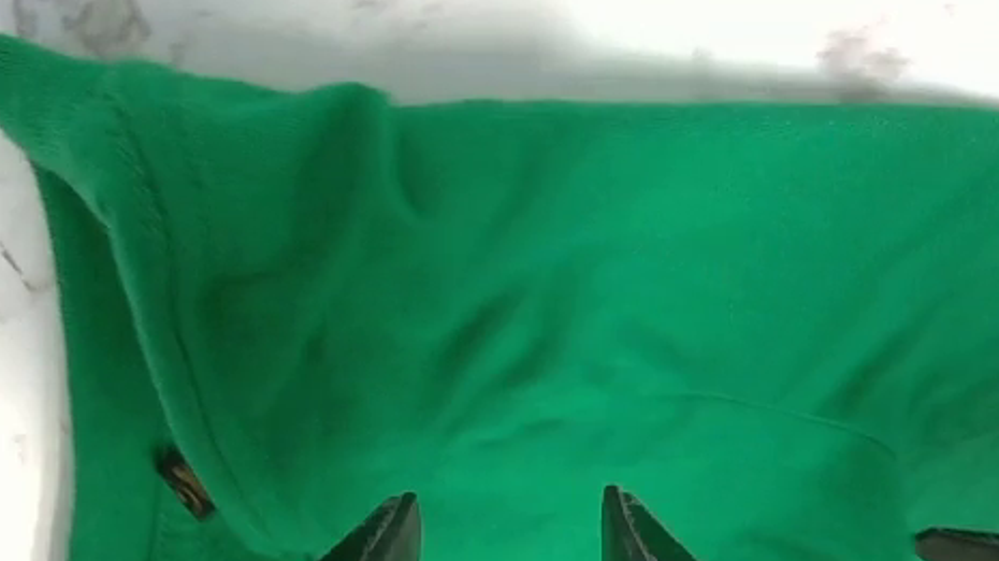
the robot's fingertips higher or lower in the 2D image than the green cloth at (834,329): lower
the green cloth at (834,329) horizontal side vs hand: right
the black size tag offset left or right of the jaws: 6.3 centimeters left
